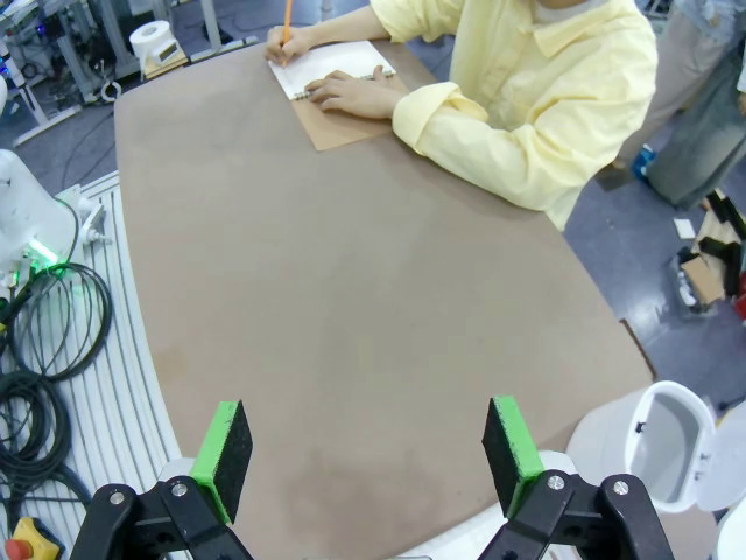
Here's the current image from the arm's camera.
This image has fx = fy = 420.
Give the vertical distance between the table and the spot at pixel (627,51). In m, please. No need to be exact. 0.24 m
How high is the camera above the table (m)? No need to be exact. 0.48 m
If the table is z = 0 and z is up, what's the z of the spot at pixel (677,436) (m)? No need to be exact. 0.08 m
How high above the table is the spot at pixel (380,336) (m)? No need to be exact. 0.00 m
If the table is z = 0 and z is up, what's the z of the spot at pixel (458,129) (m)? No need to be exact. 0.07 m
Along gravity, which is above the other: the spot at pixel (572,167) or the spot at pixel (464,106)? the spot at pixel (572,167)
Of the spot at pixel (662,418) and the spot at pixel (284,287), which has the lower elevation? the spot at pixel (284,287)
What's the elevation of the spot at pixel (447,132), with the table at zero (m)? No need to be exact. 0.06 m
